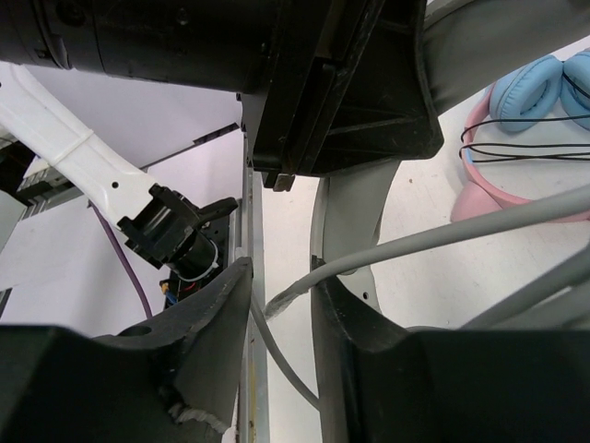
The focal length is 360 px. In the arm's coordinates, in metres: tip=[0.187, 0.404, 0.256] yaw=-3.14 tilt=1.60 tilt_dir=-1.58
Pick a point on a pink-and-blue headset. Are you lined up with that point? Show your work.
Pink-and-blue headset: pixel (525, 94)
Where the gripper would land if lowered straight down: (387, 412)
Offset right in the picture ~ 0.206 m
Offset up in the picture ~ 0.274 m
Picture right, in the arm's axes = (cos(yaw), sin(yaw)) = (cos(-3.14), sin(-3.14)) = (-1.000, -0.002)
Picture up, in the arm's axes = (-sin(yaw), cos(yaw)) = (0.002, -1.000)
Move = offset right * picture right + offset up * picture up = 0.206 * (-1.000, -0.002) + 0.274 * (0.002, -1.000) = (-0.205, -0.274) m
Target = tip + move = (0.187, 0.404) + (-0.205, -0.274) = (-0.018, 0.130) m
Distance to move = sqrt((-0.205)**2 + (-0.274)**2) = 0.342 m
Lined up (within 0.02 m)? 0.342 >= 0.02, so no
